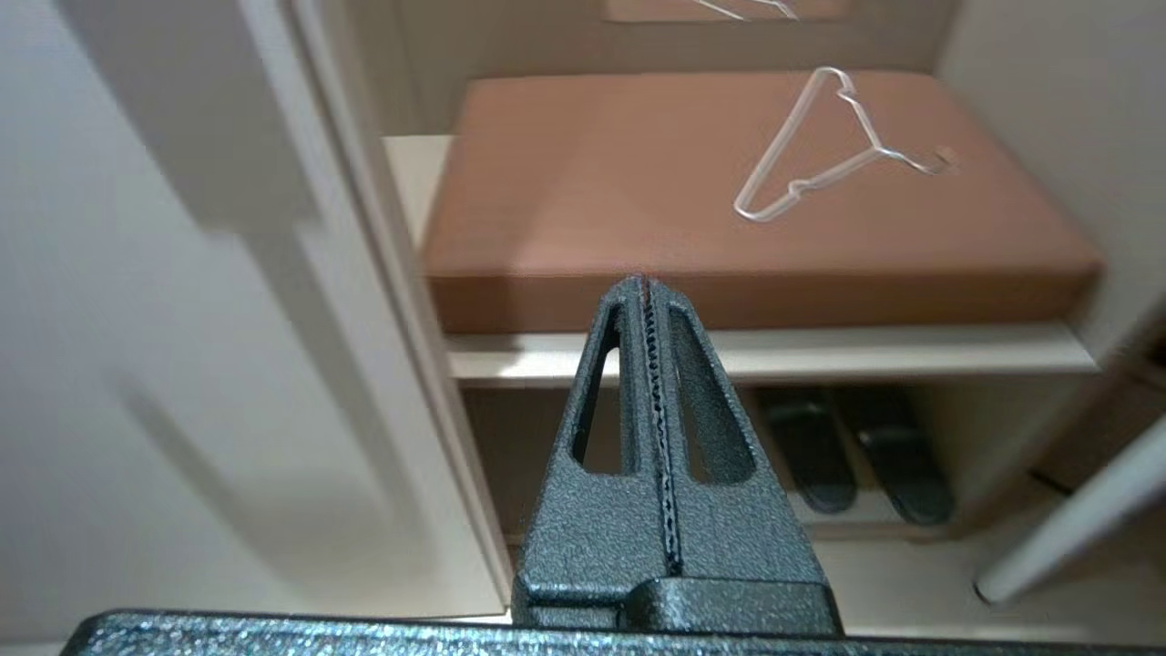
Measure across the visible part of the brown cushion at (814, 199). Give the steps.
Actual size ≈ 66.8 cm
Edge pixels: (434, 206), (1047, 195)
Size in pixels = √((1047 - 434)² + (206 - 195)²) = 613 px
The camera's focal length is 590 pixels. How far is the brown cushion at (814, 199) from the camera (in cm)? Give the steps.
Depth = focal length · actual size / size in pixels = 590 · 66.8 / 613 = 64.3 cm
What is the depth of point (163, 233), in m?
0.342
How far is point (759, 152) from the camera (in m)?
0.699
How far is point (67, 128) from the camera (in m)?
0.290
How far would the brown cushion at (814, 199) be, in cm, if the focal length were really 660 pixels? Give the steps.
Depth = focal length · actual size / size in pixels = 660 · 66.8 / 613 = 71.9 cm
